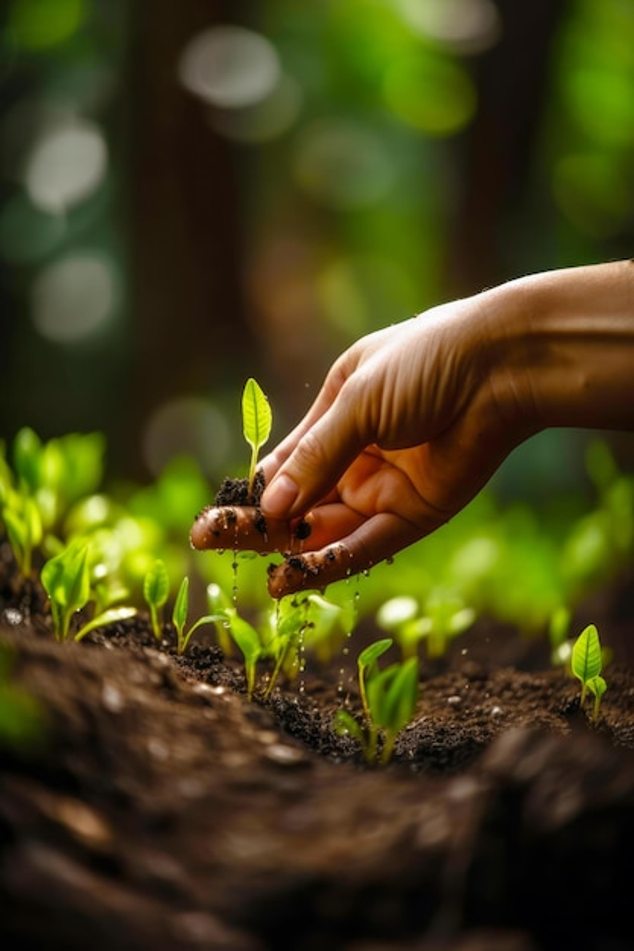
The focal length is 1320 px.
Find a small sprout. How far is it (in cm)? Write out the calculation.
Position in the image: (254, 423)
Opposite edges: (251, 496), (254, 380)
Size in the image = √((254 - 251)² + (496 - 380)²) = 116 px
Real size ≈ 5.8 cm
Depth = focal length × real size / size in the image = 1320 × 5.8 / 116 = 66.0 cm
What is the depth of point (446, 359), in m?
0.66
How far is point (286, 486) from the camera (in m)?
0.65
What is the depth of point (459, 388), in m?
0.68
